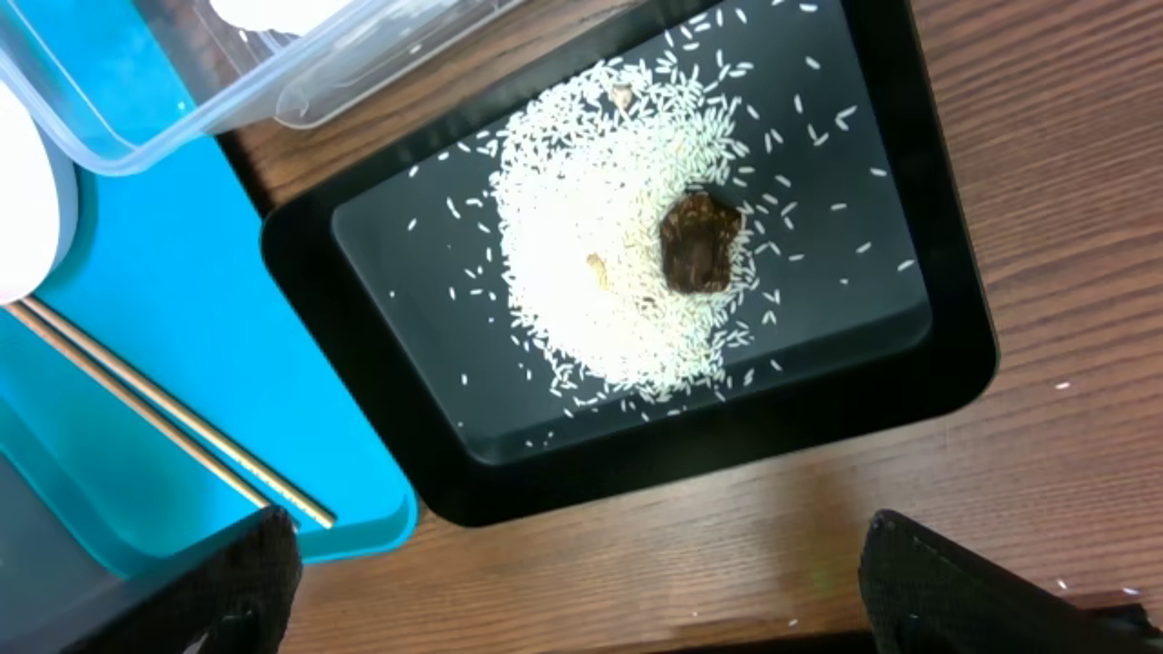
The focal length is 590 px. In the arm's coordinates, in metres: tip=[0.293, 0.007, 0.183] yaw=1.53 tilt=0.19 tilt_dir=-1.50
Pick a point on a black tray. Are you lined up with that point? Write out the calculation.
Black tray: at (882, 347)
Spot straight below the gripper: (657, 225)
Gap right in the image ≈ 0.105 m
Gap up in the image ≈ -0.052 m
Image right, in the arm's axes = (cos(yaw), sin(yaw)) = (cos(1.53), sin(1.53)) = (0.041, 0.999)
Image up, in the arm's axes = (-sin(yaw), cos(yaw)) = (-0.999, 0.041)
Move = gap right × image right + gap up × image up = 0.105 × (0.041, 0.999) + (-0.052) × (-0.999, 0.041) = (0.056, 0.103) m
New position = tip + move = (0.293, 0.007) + (0.056, 0.103) = (0.349, 0.110) m
Distance to move = √(0.056² + 0.103²) = 0.117 m
Lined up (within 0.02 m)? 0.117 ≥ 0.02, so no
